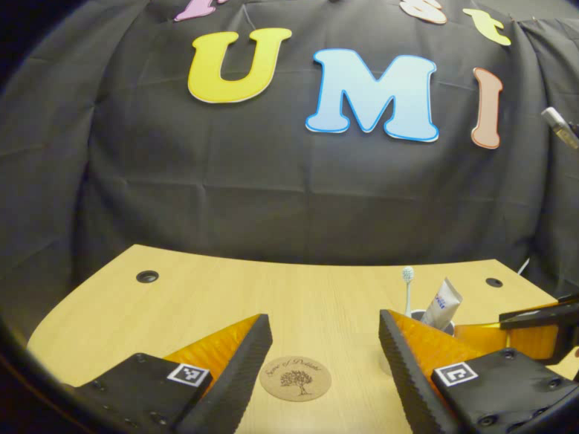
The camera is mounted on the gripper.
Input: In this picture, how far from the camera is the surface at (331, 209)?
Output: 71.2 cm
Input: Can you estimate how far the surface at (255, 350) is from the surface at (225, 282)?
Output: 43.8 cm
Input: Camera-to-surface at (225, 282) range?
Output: 52.2 cm
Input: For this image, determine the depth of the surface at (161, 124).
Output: 68.0 cm
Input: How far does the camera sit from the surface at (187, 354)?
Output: 9.0 cm
